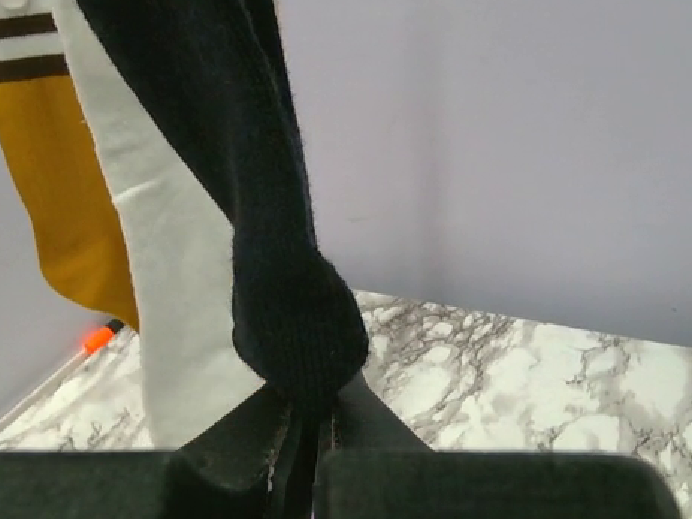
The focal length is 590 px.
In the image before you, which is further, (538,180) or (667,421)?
(538,180)

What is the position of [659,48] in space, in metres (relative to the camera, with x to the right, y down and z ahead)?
(0.271, -0.182, 0.504)

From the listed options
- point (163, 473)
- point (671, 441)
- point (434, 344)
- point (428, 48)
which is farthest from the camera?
point (434, 344)

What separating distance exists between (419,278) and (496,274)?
9.8 centimetres

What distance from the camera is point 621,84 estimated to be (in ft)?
1.744

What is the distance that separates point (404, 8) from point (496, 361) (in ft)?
1.185

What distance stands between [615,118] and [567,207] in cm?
10.1

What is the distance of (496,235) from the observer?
2.161ft

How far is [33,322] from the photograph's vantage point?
628 mm

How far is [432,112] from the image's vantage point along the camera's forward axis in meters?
0.617

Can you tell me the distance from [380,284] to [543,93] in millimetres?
310

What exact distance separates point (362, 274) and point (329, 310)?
2.193ft

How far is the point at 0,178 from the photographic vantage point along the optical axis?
576 millimetres

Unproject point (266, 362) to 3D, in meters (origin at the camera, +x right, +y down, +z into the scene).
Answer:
(-0.013, 0.017, 0.097)

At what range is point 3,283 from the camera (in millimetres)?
591

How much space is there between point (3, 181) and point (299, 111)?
1.038 feet

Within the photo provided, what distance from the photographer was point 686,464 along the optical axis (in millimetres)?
465

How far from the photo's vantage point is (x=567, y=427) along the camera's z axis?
511mm

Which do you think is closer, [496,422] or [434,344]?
[496,422]

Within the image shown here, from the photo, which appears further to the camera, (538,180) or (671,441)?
(538,180)

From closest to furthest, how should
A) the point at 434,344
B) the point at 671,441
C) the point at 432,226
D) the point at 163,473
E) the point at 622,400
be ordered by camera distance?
the point at 163,473 → the point at 671,441 → the point at 622,400 → the point at 434,344 → the point at 432,226

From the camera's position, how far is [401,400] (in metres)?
0.560

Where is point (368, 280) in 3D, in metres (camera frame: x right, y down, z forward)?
(0.029, 0.028, 0.764)
